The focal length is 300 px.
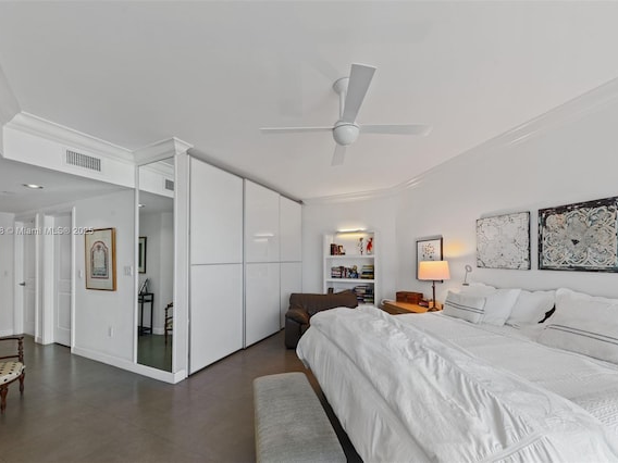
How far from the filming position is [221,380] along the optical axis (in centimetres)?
325

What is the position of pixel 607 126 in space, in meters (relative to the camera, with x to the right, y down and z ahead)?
(2.36, -0.83, 2.39)

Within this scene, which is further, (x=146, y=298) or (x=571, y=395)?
(x=146, y=298)

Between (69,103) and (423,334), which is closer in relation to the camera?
(423,334)

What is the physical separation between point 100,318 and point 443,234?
4.82 metres

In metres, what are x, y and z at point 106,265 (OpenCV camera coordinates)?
(-2.65, 0.45, 3.81)

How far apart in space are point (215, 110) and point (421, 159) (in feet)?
8.98

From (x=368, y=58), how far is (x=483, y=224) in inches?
101

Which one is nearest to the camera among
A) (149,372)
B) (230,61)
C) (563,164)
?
(230,61)

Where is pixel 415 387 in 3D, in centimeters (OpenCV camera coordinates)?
(43, 64, 121)

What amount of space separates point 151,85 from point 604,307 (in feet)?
11.6

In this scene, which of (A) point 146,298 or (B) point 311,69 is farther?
(A) point 146,298

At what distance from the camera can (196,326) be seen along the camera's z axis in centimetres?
340

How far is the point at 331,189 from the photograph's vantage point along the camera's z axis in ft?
18.2

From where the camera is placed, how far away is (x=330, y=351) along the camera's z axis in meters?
2.13

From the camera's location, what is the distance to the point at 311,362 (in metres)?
2.38

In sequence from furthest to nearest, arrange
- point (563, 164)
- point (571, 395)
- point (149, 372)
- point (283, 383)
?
point (149, 372), point (563, 164), point (283, 383), point (571, 395)

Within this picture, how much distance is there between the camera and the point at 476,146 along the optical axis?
355 centimetres

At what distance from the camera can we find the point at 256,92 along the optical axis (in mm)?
2226

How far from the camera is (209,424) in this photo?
7.93ft

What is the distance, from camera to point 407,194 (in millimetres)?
5287

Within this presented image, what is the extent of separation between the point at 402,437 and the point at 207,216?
3093 millimetres

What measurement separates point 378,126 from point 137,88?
1790 mm
